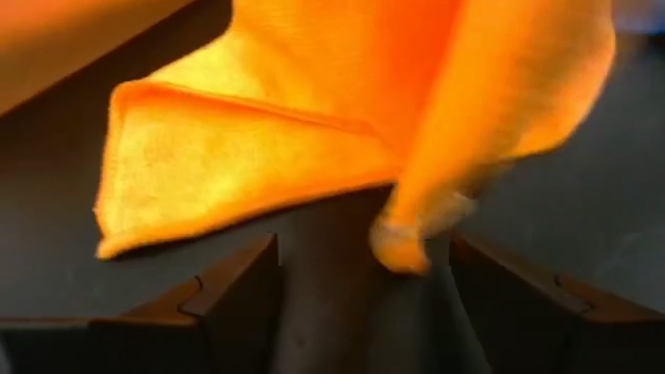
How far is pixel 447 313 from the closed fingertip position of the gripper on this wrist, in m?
0.034

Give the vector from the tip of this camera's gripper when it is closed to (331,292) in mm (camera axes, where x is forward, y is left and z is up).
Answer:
(4, 11, -15)

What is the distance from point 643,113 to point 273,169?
0.184 metres

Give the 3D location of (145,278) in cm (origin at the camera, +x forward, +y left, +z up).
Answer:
(11.3, 6.4, -3.0)

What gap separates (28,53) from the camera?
0.490 feet

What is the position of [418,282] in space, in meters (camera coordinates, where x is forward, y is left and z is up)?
(0.116, -0.029, -0.032)

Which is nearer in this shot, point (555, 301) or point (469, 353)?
point (555, 301)

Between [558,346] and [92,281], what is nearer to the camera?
[558,346]

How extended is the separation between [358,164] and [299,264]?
45 mm

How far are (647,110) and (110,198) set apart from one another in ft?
0.814

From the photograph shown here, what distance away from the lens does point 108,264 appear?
11.6 cm

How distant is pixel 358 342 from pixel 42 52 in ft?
0.614

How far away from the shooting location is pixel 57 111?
6.06 inches

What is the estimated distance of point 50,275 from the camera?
0.113m

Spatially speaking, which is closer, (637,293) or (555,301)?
(555,301)

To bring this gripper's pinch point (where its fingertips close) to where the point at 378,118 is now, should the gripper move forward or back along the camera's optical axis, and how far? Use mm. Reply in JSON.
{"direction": "forward", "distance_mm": 22}

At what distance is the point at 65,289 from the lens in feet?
0.363

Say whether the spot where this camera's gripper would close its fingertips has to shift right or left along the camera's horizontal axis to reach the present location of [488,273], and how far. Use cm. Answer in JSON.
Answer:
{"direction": "right", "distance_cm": 2.8}

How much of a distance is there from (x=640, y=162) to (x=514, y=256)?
11.4 centimetres

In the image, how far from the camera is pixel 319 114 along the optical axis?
0.453ft

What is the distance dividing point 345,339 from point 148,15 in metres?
0.199

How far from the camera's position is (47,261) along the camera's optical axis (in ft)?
0.379

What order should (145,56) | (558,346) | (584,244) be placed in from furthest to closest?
(145,56) → (584,244) → (558,346)

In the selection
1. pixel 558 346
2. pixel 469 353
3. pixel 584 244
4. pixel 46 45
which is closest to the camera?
pixel 558 346

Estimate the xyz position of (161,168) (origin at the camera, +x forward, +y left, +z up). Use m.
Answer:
(0.131, 0.068, 0.008)

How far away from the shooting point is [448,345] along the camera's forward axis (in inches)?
4.15

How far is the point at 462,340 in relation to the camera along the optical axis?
0.349 ft
